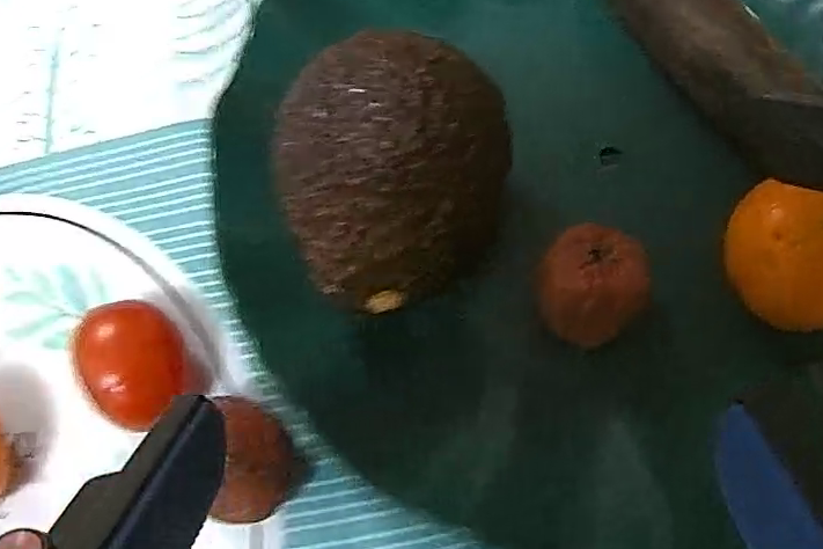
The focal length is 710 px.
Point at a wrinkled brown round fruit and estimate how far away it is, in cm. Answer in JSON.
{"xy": [592, 275], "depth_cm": 17.4}
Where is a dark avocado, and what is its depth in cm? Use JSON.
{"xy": [392, 139], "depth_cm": 15.7}
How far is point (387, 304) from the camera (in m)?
0.171
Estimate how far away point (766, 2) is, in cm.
24.2
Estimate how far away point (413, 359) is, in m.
0.183
